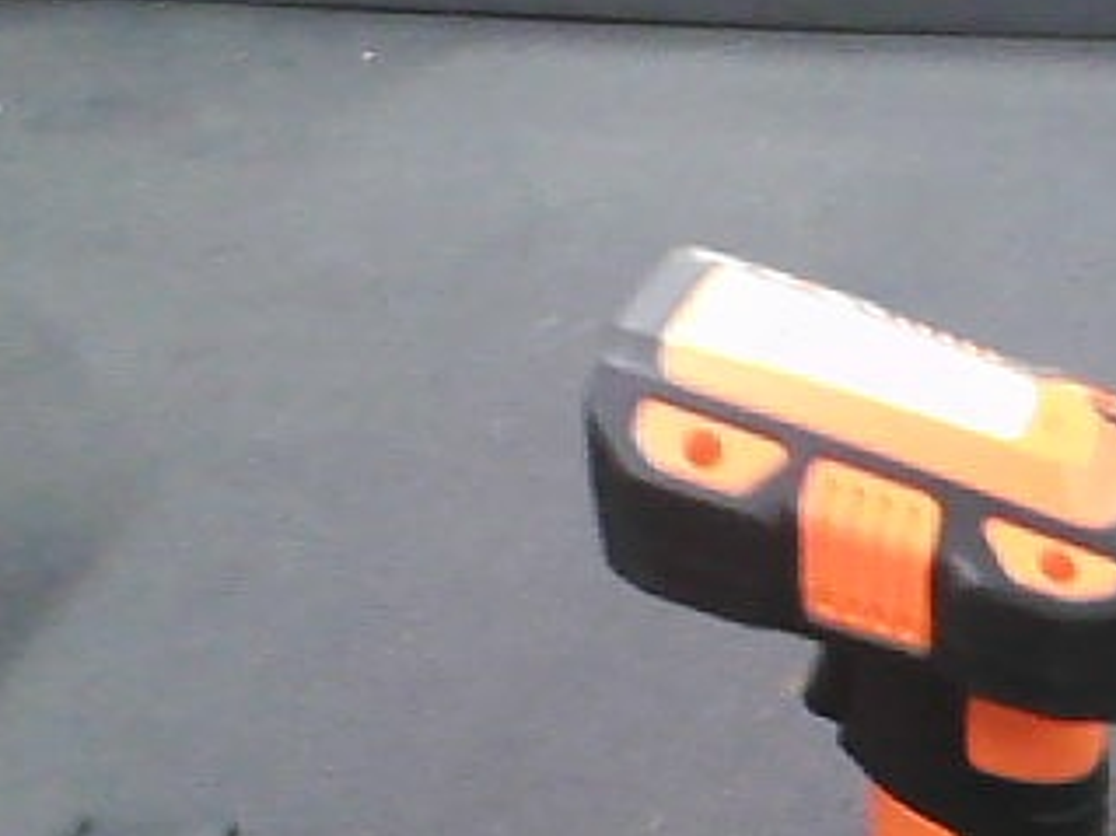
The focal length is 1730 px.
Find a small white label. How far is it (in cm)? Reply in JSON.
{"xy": [750, 313], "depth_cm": 28.6}
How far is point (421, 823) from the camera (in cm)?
44.6
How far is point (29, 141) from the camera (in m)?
0.875
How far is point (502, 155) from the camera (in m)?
0.823
